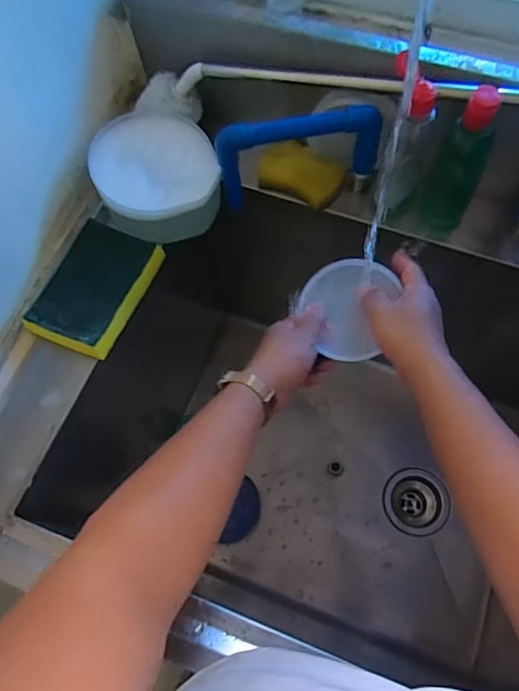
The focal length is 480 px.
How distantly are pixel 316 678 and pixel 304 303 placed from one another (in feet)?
1.111

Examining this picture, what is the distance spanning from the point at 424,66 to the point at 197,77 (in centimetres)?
25.7

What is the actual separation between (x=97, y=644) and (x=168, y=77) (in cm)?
60.9

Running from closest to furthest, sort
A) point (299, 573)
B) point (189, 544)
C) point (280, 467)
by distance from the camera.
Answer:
point (189, 544) < point (299, 573) < point (280, 467)

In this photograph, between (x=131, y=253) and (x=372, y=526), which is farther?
(x=372, y=526)

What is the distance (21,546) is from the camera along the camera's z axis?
479 millimetres

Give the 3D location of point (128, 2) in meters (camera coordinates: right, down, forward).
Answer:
(-0.148, -0.388, 0.578)

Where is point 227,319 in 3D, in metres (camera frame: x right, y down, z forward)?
(-0.064, -0.050, 0.967)

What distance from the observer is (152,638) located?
9.92 inches

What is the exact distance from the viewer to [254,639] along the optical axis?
1.381ft

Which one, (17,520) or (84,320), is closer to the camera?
(17,520)

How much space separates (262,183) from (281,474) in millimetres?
497

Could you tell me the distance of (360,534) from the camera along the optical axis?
2.673ft

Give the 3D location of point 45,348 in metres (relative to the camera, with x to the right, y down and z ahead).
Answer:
(-0.241, 0.005, 0.553)

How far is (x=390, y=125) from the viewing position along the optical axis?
0.531 metres

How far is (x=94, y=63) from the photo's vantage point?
604mm

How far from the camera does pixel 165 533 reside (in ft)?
0.978

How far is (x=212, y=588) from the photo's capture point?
0.773 meters

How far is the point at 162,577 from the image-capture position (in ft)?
0.905

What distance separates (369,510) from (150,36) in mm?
769

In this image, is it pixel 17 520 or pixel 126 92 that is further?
pixel 126 92

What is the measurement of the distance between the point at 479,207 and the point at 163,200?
422mm

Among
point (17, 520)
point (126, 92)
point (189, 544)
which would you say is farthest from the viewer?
point (126, 92)
